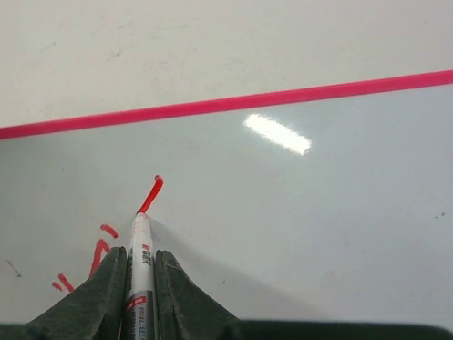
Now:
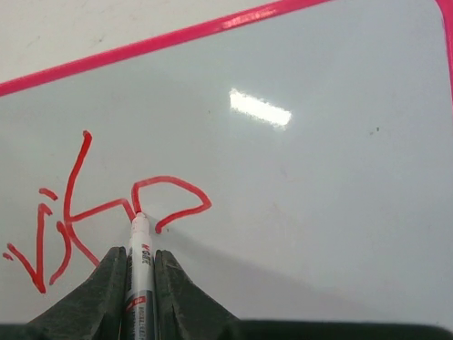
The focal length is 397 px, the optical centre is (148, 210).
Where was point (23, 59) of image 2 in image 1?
[44, 69]
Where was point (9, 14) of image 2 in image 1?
[32, 22]
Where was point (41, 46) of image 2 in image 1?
[64, 59]
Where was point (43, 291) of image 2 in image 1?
hidden
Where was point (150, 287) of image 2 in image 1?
on the gripper
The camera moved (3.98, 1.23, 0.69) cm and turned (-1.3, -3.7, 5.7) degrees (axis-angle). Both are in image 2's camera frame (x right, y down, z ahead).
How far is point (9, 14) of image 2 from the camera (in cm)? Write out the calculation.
In image 1: (32, 22)
Lens distortion: small
With the camera's turn undone = (32, 22) rotated by (1.3, 3.7, -5.7) degrees = (40, 26)
Parallax in x = 40 - 9 = 31 px
Pixels from centre = 40 - 148 = -108 px
Depth = (focal length * move right - pixels from centre * move ahead) / parallax = (397 * 3.98 - (-108) * 0.69) / 31 = (1580.06 - (-74.52)) / 31 = 1654.58 / 31 = 53.4 cm
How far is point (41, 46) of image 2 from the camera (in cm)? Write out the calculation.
In image 1: (64, 59)
Lens distortion: small
With the camera's turn undone = (64, 59) rotated by (1.3, 3.7, -5.7) degrees = (75, 58)
Parallax in x = 75 - 41 = 34 px
Pixels from centre = 75 - 148 = -73 px
Depth = (focal length * move right - pixels from centre * move ahead) / parallax = (397 * 3.98 - (-73) * 0.69) / 34 = (1580.06 - (-50.37)) / 34 = 1630.43 / 34 = 48.0 cm
